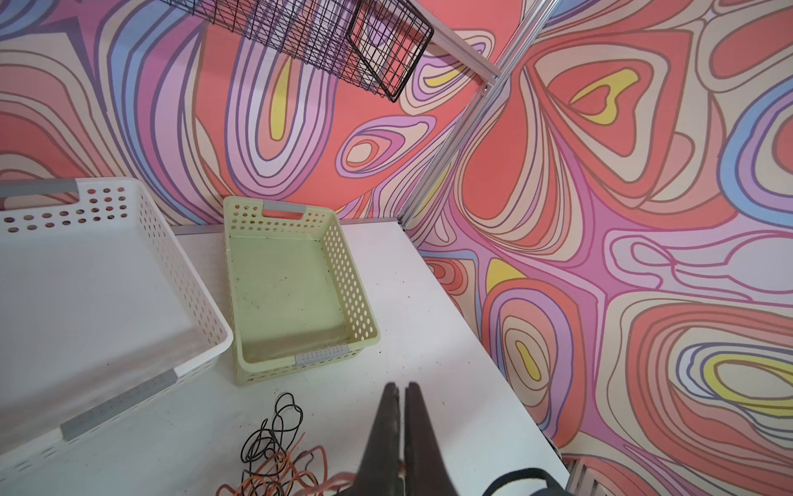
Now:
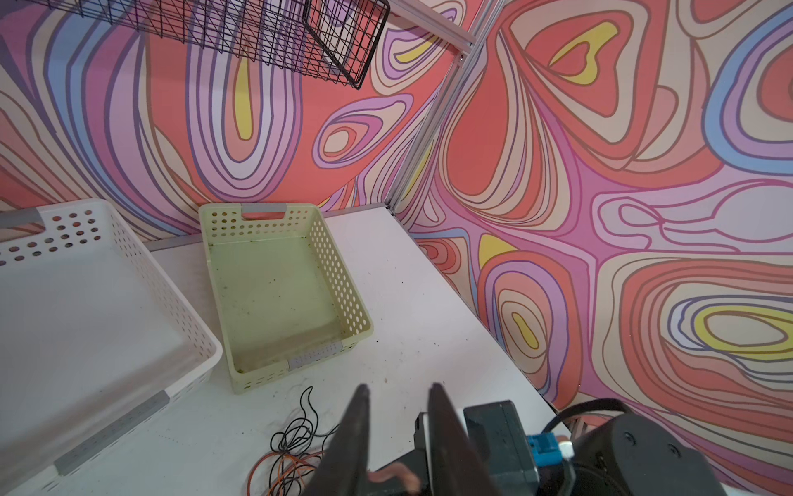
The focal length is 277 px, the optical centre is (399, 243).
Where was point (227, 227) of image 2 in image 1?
[247, 221]
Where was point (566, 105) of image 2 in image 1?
[585, 142]
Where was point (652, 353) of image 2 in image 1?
[659, 397]
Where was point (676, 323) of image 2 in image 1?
[685, 367]
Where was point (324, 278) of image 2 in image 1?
[333, 283]
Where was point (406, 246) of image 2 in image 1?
[414, 262]
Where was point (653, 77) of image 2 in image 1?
[670, 123]
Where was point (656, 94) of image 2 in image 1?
[673, 140]
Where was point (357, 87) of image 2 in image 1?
[393, 100]
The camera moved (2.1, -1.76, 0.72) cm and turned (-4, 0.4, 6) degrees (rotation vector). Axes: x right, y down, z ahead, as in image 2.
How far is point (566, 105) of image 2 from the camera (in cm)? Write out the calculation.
In image 1: (585, 142)
Lens distortion: small, but non-square pixels can throw off triangulation
Estimated depth: about 55.0 cm
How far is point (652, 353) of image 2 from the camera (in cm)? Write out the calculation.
In image 1: (659, 397)
Lens distortion: small, but non-square pixels can throw off triangulation
Estimated depth: about 53.5 cm
